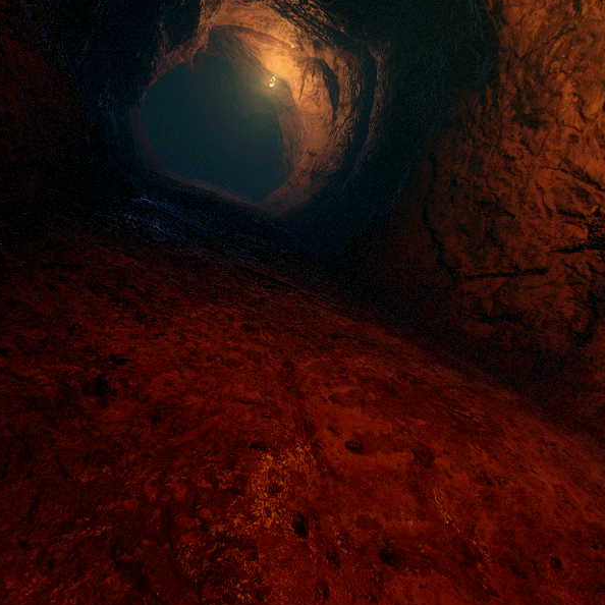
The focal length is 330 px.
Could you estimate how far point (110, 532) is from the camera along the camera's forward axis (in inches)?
33.1

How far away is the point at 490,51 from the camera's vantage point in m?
4.36

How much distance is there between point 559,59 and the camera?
3.60m

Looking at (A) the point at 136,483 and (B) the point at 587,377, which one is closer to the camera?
(A) the point at 136,483

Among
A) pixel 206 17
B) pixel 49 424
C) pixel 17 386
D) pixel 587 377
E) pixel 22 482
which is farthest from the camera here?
pixel 206 17

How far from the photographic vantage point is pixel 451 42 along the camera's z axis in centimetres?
534

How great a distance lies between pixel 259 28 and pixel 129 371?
39.5ft

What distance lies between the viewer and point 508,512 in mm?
1426

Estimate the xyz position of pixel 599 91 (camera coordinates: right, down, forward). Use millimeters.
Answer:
(3068, -2185, 3353)

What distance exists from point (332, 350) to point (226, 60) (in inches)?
561

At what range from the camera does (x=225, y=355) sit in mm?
1820

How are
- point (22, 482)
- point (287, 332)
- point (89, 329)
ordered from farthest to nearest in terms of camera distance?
point (287, 332)
point (89, 329)
point (22, 482)

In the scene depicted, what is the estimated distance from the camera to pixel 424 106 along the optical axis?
6278 millimetres

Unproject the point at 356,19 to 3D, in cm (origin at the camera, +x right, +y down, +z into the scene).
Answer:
(110, -573, 659)

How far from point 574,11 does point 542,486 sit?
4723 millimetres

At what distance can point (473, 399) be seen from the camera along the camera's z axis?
236cm

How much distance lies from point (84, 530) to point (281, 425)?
78 cm

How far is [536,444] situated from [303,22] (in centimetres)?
926

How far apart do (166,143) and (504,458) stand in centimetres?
1625

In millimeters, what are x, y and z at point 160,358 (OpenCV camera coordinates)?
(-690, 269, 1584)

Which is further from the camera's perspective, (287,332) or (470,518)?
(287,332)

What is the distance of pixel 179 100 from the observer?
14034mm

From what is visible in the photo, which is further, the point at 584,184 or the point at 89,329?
the point at 584,184
